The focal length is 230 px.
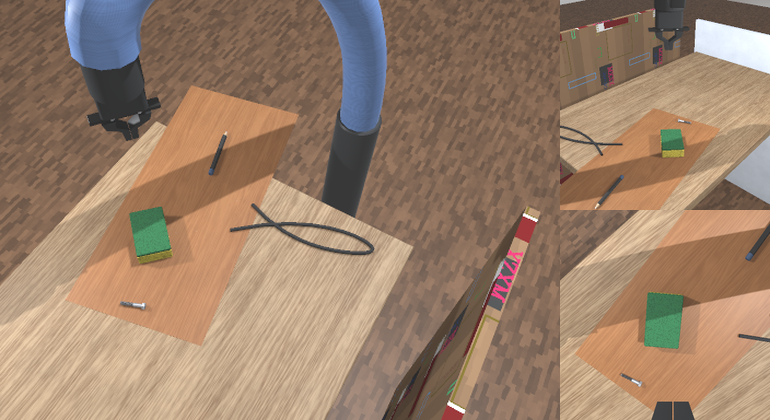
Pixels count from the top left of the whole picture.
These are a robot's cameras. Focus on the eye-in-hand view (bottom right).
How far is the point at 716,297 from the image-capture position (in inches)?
15.20

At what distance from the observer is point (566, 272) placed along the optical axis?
1041 mm

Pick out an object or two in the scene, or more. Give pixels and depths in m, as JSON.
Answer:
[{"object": "pencil", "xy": [767, 231], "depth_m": 0.362}, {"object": "bolt", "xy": [632, 380], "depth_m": 0.401}, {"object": "sponge", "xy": [663, 320], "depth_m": 0.362}]

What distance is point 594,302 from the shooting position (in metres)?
0.391

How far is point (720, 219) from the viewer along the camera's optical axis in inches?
14.53

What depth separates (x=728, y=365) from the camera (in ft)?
1.321

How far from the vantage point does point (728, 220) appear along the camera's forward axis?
0.369 m

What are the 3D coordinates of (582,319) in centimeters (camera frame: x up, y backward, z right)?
(-0.8, -39.5, -14.1)

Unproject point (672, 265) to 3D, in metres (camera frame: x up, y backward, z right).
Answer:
(0.080, -0.380, 0.013)

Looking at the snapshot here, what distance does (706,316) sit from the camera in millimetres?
391

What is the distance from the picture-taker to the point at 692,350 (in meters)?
0.400

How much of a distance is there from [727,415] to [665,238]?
0.335 meters
